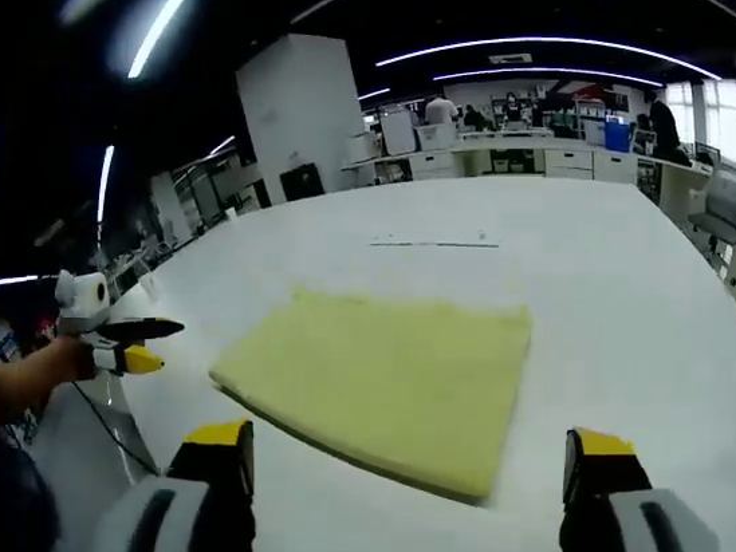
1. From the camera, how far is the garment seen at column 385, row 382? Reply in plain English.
Looks like 10.7 inches.
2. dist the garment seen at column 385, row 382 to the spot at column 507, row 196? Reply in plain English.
26.1 inches
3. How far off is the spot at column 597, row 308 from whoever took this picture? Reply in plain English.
About 10.4 inches from the camera.
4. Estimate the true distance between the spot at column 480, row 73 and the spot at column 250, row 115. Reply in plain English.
They're about 199.3 inches apart.
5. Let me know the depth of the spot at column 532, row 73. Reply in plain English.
Maybe 167.4 inches.
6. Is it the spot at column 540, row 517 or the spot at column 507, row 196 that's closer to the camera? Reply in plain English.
The spot at column 540, row 517 is closer.
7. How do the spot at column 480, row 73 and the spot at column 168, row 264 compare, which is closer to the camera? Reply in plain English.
The spot at column 168, row 264.
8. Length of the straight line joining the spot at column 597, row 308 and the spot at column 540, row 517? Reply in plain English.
It's about 10.3 inches.
